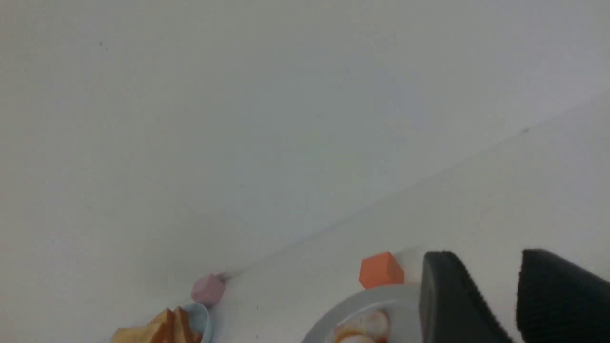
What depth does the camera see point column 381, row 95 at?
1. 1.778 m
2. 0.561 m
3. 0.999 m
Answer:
2. 0.561 m
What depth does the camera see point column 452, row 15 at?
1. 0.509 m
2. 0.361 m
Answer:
1. 0.509 m
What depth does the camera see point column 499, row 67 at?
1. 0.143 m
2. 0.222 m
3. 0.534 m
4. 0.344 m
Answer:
3. 0.534 m
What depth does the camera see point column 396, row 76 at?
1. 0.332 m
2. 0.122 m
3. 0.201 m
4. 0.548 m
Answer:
4. 0.548 m
